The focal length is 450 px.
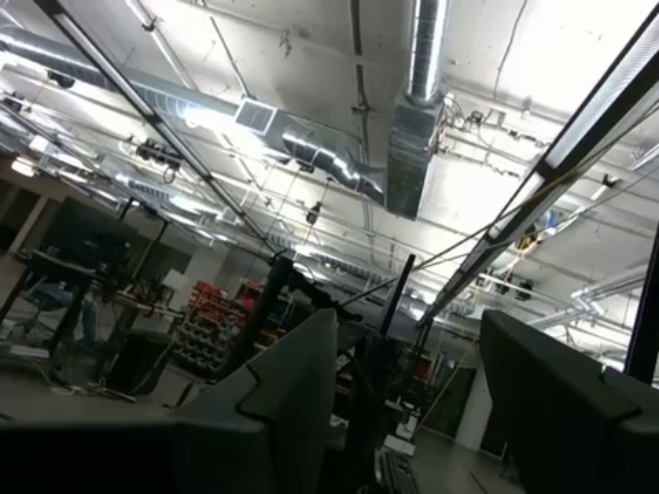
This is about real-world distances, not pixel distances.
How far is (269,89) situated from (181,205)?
2.285 meters

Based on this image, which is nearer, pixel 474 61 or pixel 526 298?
pixel 474 61

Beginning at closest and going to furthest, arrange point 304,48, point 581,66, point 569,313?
1. point 581,66
2. point 304,48
3. point 569,313

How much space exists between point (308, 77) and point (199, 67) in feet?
3.266

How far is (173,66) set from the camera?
143.82 inches

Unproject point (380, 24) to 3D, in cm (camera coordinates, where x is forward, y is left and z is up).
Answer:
(241.6, -28.5, 122.0)

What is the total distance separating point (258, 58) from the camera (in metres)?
3.148

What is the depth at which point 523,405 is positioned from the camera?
3.13 inches

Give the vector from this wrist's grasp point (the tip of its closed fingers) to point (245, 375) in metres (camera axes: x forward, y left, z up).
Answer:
(-0.036, 0.033, 0.000)

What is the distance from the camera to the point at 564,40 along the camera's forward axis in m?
1.976

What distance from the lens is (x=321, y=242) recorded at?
530.0 cm

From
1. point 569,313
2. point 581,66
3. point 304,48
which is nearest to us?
point 581,66

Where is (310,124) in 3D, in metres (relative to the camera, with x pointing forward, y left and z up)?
(3.622, 0.141, 0.990)

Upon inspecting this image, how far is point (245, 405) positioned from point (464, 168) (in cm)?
343.4

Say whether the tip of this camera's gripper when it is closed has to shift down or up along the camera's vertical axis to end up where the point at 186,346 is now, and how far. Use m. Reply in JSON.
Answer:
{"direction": "down", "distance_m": 0.945}

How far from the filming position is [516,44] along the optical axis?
2.121 metres

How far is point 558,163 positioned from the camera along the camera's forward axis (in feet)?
6.323

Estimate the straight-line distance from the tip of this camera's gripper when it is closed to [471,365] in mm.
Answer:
4826

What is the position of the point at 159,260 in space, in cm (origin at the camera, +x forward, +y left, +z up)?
(489.5, 178.7, -14.1)

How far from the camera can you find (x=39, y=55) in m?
3.777

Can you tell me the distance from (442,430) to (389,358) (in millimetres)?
4196

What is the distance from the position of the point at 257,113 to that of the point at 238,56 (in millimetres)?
456

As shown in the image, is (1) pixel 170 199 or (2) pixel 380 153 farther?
(1) pixel 170 199

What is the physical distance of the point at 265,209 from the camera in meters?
5.325

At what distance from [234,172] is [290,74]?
215.1 centimetres

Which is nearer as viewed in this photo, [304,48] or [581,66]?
[581,66]

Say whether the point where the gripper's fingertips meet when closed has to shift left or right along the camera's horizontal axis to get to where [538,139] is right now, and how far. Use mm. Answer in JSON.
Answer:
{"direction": "right", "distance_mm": 1272}
